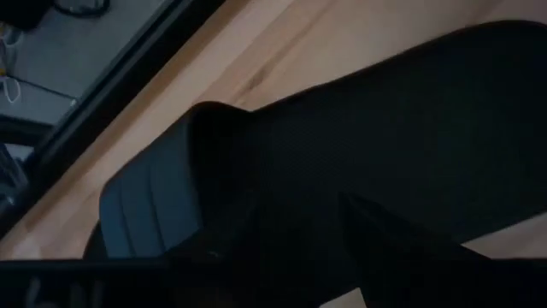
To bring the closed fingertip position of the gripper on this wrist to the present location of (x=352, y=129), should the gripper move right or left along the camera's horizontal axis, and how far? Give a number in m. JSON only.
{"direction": "right", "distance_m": 0.025}

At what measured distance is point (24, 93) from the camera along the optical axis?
65.38 inches

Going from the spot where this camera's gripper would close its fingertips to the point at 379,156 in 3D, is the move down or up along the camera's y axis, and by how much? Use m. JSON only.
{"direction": "up", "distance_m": 0.019}

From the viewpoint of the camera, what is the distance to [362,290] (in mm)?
86

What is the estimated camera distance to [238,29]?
7.49 inches

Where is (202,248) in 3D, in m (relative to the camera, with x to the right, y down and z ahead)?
(-0.016, 0.021, 0.062)

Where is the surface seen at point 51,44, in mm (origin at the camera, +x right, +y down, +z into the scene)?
(-1340, -668, 1637)

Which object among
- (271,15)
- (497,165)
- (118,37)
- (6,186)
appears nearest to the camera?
(497,165)

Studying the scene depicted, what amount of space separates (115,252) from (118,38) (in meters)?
1.684

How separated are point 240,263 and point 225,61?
6.05 inches

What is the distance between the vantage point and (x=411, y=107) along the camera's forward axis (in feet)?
0.396

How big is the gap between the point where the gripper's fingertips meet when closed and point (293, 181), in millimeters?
23

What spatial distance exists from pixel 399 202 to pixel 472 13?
4.34 inches

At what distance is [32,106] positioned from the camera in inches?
63.87

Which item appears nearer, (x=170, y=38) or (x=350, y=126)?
(x=350, y=126)

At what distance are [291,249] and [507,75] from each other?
11.5cm

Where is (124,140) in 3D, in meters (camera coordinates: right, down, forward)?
(-0.116, -0.012, 0.210)

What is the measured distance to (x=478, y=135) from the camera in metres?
0.111

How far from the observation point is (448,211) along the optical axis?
0.113 m

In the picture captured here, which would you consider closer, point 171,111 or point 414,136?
point 414,136

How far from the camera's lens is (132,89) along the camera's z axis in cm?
20.9

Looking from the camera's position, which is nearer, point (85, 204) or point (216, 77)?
point (216, 77)

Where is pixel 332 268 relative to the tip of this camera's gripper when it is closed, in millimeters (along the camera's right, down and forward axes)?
(16, 31, 15)

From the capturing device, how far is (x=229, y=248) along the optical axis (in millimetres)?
62

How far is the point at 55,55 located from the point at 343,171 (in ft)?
6.823

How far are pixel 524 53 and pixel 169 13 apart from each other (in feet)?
0.663

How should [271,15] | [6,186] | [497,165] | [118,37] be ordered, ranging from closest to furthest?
[497,165] → [271,15] → [6,186] → [118,37]
